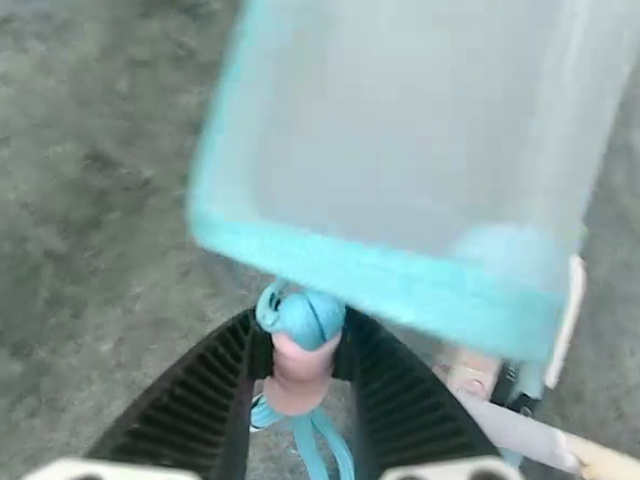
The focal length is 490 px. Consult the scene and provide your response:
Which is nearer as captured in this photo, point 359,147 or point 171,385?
point 171,385

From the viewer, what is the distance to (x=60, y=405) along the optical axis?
170 mm

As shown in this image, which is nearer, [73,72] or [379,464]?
[379,464]

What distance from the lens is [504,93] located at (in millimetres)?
181

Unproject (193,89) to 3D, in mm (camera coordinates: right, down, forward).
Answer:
(-44, -52, 171)

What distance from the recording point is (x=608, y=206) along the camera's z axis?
0.180 metres

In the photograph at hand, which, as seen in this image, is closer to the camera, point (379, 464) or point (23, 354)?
point (379, 464)

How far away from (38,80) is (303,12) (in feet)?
0.303

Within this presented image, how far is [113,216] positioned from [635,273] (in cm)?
18.9

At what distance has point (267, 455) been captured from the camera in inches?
6.82

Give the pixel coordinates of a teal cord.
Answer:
[315, 465]

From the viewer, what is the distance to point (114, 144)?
0.170m

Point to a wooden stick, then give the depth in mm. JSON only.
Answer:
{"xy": [622, 469], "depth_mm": 162}

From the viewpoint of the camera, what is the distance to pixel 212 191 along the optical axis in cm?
17.2

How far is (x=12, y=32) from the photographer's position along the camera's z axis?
168mm

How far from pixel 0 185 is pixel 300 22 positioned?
0.381 ft

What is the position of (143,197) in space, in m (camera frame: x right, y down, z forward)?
(-0.060, -0.014, 0.170)

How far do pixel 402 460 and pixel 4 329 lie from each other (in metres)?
0.147

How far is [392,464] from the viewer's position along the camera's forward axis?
8.2 cm
